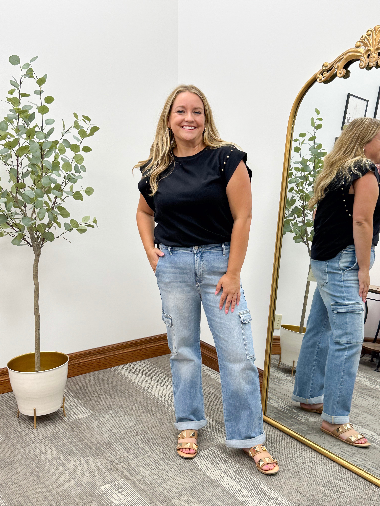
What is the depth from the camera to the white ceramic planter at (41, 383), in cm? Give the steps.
Edge pixels: (41, 351), (41, 415)
Real size across the line of sight: about 28.5 cm
Size in pixels = 415 - 351 = 64 px
Focal length: about 450 px
Depth = focal length * real size / size in pixels = 450 * 28.5 / 64 = 200.4 cm
